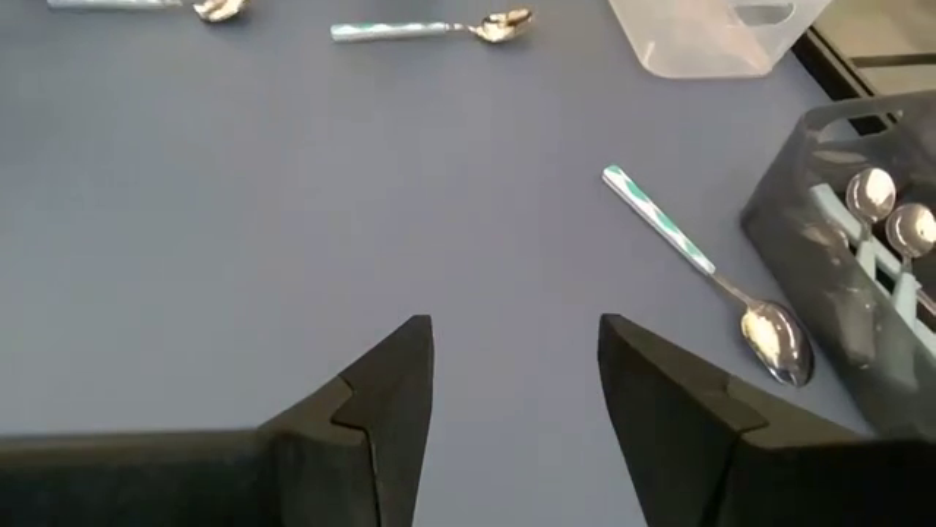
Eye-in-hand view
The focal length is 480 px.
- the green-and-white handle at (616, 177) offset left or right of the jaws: Right 9.4 cm
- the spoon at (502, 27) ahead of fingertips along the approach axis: 37.1 cm
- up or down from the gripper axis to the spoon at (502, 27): Up
